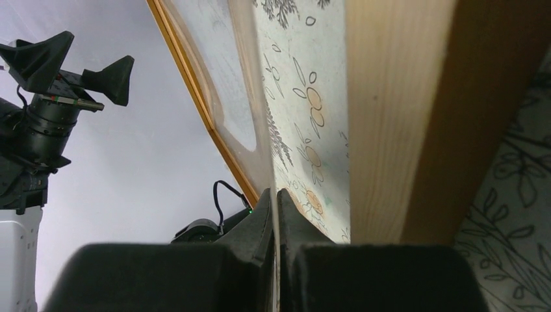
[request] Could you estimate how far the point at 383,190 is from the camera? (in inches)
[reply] Measured from the camera, the point at 383,190 is 2.7 inches away.
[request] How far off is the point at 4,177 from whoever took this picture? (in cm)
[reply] In this image, the depth of the point at 4,177 is roughly 38.7 centimetres.
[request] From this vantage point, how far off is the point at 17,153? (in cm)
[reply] Looking through the camera, the point at 17,153 is about 40.6 centimetres away.
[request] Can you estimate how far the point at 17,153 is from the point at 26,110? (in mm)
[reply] The straight-line distance between the point at 26,110 and the point at 17,153 is 66 millimetres.
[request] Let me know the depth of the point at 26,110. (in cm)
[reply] The point at 26,110 sits 39.5 centimetres from the camera.
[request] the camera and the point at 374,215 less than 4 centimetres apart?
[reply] No.
